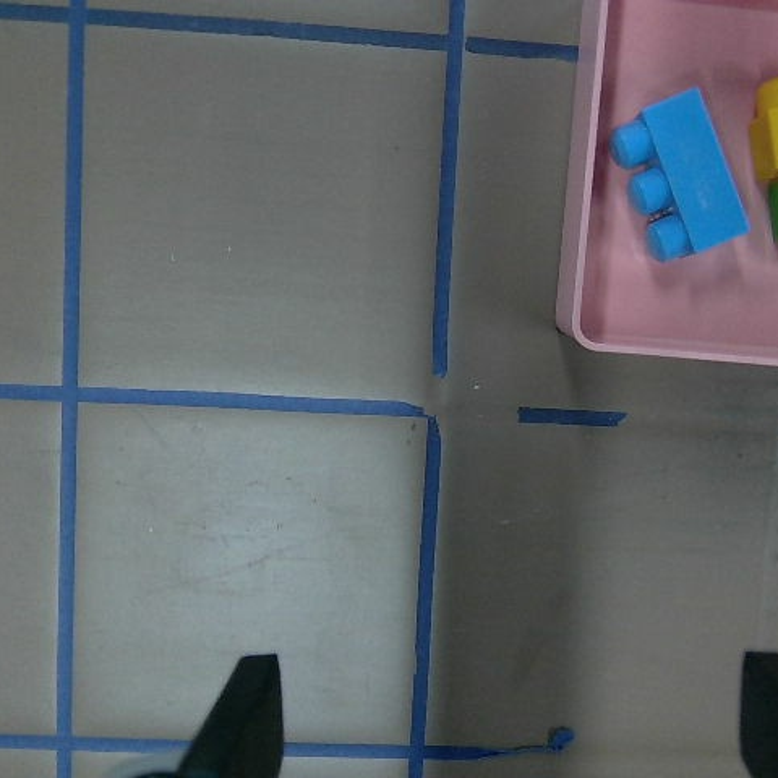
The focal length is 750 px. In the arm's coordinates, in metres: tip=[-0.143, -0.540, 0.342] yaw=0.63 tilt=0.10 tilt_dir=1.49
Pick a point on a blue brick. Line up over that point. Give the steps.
Blue brick: pixel (688, 185)
Going straight down, the gripper lands at: (446, 458)
Error right in the image: about 0.153 m
Error up in the image: about 0.172 m
Image right, in the arm's axes = (cos(yaw), sin(yaw)) = (cos(0.63), sin(0.63)) = (0.808, 0.589)
Image up, in the arm's axes = (-sin(yaw), cos(yaw)) = (-0.589, 0.808)
Move = error right * image right + error up * image up = 0.153 * (0.808, 0.589) + 0.172 * (-0.589, 0.808) = (0.022, 0.229) m
Target = tip + move = (-0.143, -0.540) + (0.022, 0.229) = (-0.121, -0.311) m
Distance to move = sqrt(0.022^2 + 0.229^2) = 0.230 m
Lined up to begin with (within 0.02 m)? 0.230 >= 0.02, so no
